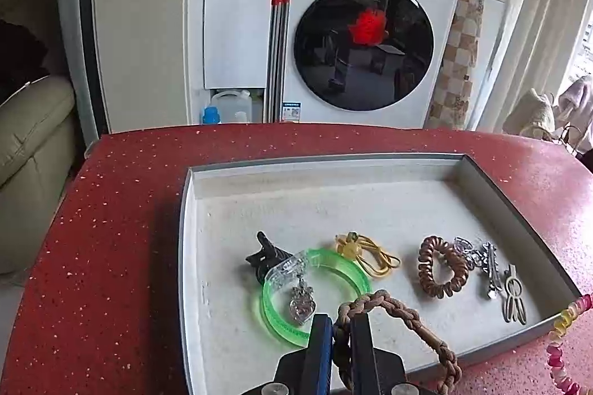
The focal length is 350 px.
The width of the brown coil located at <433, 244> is 4cm.
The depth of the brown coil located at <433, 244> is 27cm.
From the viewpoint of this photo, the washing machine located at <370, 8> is 98cm away.
